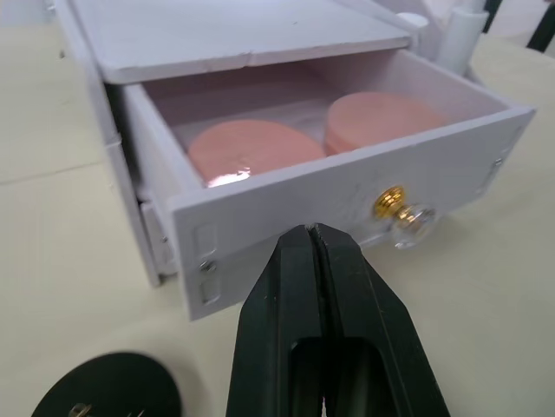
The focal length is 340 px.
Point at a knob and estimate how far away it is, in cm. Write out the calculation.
Location: (394, 204)
Endpoints: (389, 189), (422, 239)
Size in pixels = √((422 - 389)² + (239 - 189)²) = 60 px
Physical size ≈ 2.1 cm
Distance from the camera = focal length × physical size / size in pixels = 340 × 2.1 / 60 = 11.9 cm
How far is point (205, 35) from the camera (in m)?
0.151
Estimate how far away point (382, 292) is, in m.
0.067
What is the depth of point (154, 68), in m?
0.121
